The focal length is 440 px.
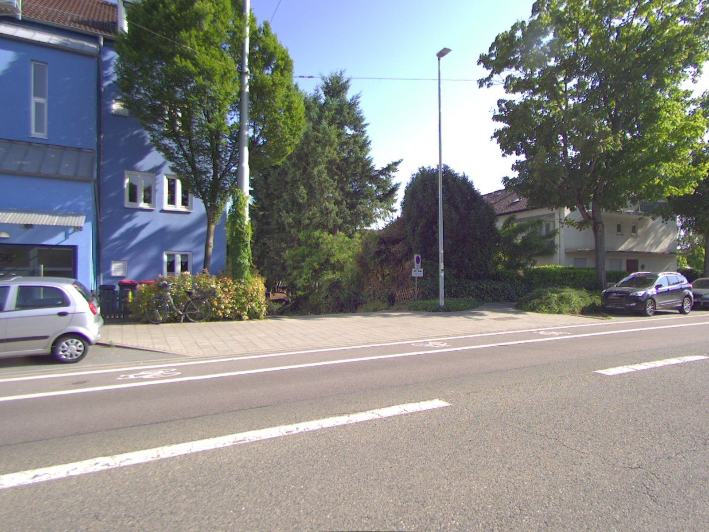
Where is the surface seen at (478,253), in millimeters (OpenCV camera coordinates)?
(5954, -583, 20698)

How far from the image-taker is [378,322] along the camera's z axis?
1329 cm

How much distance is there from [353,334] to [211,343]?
11.2 ft

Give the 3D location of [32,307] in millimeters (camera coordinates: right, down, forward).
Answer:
(-5700, 708, 7970)

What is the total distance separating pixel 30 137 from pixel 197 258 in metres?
6.04

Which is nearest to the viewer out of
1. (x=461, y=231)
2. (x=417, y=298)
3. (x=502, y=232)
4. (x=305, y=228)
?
(x=417, y=298)

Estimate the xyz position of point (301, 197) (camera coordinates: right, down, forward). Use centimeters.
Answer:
(-379, -473, 3134)

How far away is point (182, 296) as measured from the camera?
501 inches

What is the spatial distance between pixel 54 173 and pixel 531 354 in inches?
518

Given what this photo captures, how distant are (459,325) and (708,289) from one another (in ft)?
49.3

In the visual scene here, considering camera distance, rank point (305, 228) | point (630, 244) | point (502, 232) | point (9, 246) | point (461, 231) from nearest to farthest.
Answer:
point (9, 246), point (461, 231), point (502, 232), point (305, 228), point (630, 244)

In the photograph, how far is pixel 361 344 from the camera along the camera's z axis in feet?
31.2

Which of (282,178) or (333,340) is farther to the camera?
(282,178)

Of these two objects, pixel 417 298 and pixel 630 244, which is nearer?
pixel 417 298

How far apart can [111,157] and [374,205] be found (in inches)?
789

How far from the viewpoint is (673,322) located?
12.8 meters

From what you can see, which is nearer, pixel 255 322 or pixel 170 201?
pixel 255 322

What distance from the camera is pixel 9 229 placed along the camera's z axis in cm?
1217

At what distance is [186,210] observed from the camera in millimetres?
16557

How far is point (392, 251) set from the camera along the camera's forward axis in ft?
72.5

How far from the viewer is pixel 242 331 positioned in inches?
447

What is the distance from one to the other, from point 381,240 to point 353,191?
1348 centimetres

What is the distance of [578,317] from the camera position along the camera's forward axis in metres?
14.9
